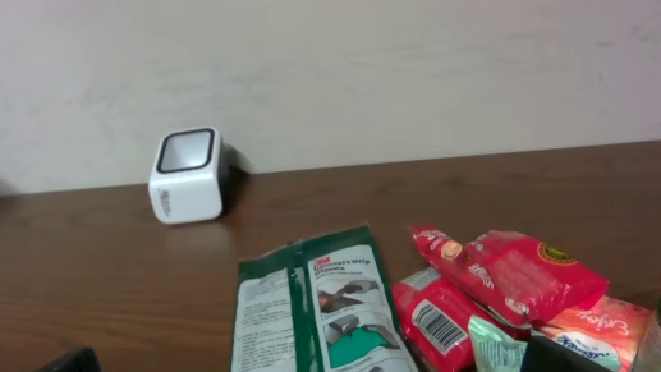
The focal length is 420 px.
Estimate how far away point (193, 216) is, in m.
0.526
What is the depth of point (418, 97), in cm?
55.6
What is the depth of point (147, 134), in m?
0.630
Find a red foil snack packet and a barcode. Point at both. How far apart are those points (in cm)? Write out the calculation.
Red foil snack packet: pixel (434, 307), depth ~ 29.3 cm
Barcode: pixel (443, 333), depth ~ 27.7 cm
Difference across the image ~ 1.4 cm
Depth difference = 29.3 - 27.7 = 1.6 cm
Straight-line distance = sqrt(difference across the image**2 + depth difference**2) = sqrt(1.4**2 + 1.6**2) = 2.1 cm
